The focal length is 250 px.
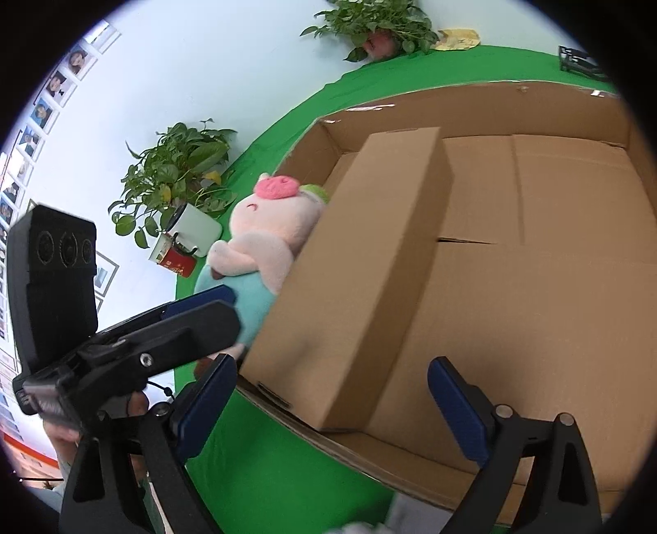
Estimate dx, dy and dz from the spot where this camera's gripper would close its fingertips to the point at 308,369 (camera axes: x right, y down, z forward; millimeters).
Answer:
(-15, 13, 16)

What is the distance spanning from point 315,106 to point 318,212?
78.6 cm

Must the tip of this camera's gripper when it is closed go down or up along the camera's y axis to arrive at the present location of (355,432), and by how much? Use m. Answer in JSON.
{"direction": "down", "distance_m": 0.063}

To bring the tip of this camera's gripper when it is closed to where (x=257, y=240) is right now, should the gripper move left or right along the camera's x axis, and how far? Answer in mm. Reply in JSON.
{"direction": "left", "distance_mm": 59}

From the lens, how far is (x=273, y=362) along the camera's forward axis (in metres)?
0.160

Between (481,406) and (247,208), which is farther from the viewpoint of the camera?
(247,208)

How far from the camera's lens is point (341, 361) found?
0.451ft

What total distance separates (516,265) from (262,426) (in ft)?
0.888

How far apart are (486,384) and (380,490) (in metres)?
0.106

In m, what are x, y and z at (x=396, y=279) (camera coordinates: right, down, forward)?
(0.041, -0.004, 0.156)

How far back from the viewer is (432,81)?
1.384 feet

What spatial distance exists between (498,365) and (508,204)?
141 mm

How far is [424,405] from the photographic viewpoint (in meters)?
0.149

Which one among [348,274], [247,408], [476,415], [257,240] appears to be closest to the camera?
[476,415]

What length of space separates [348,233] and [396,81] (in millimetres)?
652

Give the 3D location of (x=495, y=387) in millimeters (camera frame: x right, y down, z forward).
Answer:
(105, 65, 127)

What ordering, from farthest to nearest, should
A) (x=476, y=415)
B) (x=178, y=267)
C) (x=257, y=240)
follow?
(x=178, y=267) > (x=257, y=240) > (x=476, y=415)

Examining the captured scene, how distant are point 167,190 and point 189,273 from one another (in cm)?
27.6

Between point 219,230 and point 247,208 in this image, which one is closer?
point 247,208

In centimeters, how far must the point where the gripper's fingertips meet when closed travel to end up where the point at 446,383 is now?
6.2

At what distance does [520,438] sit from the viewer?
4.9 centimetres

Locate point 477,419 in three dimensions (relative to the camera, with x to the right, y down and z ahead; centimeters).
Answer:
(4.7, 4.3, 6.3)

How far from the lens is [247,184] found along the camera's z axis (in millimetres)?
613

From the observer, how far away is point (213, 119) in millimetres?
774

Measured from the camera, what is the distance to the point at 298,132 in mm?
638

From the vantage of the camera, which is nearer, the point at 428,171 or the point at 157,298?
the point at 428,171

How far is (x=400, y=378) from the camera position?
0.554 feet
